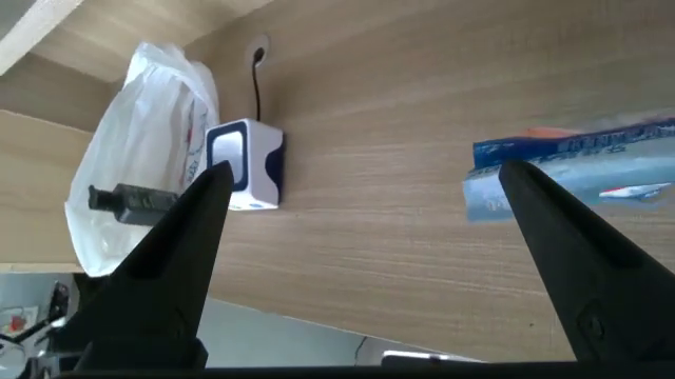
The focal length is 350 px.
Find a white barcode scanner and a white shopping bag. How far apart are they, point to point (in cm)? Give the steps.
White barcode scanner: pixel (248, 163), depth ~ 43.3 cm
White shopping bag: pixel (142, 73), depth ~ 55.5 cm
Difference across the image ~ 25.7 cm
Depth difference = 55.5 - 43.3 = 12.2 cm
Total distance = sqrt(difference across the image**2 + depth difference**2) = sqrt(25.7**2 + 12.2**2) = 28.4 cm
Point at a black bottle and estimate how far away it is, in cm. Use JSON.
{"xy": [133, 200], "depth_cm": 53.6}
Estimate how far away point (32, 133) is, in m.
0.78
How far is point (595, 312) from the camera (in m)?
0.07
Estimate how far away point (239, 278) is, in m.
0.49
